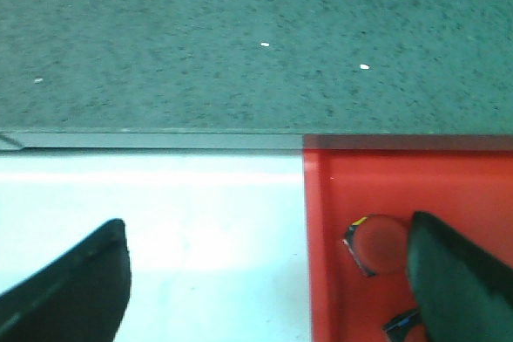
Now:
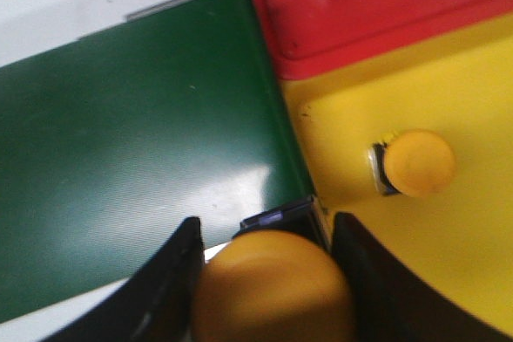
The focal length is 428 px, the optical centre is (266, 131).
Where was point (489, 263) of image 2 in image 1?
out of view
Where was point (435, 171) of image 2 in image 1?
out of view
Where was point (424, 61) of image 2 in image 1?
out of view
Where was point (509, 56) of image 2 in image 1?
out of view
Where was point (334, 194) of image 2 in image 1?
out of view
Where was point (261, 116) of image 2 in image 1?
out of view
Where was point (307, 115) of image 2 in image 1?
out of view
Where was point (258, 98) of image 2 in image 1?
out of view
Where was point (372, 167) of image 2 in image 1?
out of view
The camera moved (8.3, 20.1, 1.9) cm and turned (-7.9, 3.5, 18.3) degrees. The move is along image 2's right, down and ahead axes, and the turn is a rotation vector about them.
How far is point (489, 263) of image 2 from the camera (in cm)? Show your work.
Match in image 1: out of view, so can't triangulate
Depth by eye ≈ 29.4 cm
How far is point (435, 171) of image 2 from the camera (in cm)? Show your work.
Match in image 1: out of view, so can't triangulate
Depth by eye ≈ 23.3 cm
